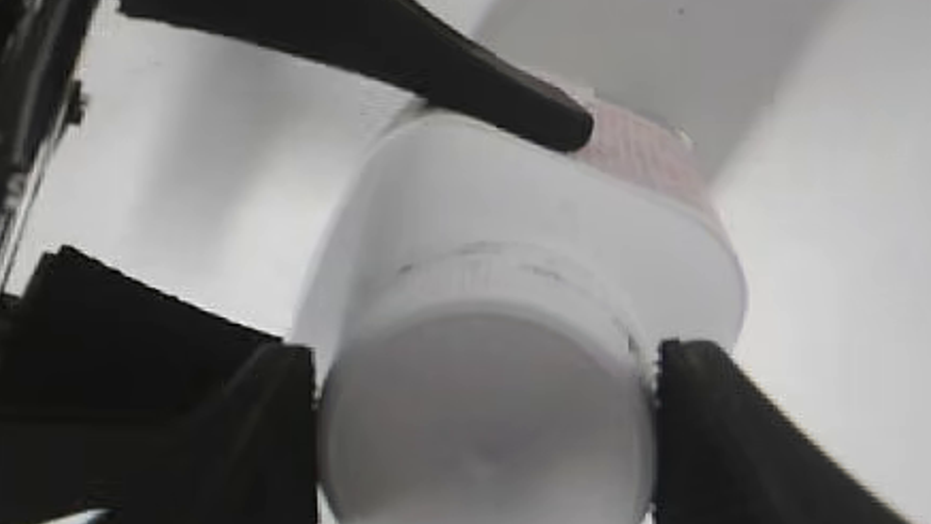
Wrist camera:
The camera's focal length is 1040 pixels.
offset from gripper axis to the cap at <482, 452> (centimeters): left 0.1, then down 0.1
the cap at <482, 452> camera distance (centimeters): 11.8
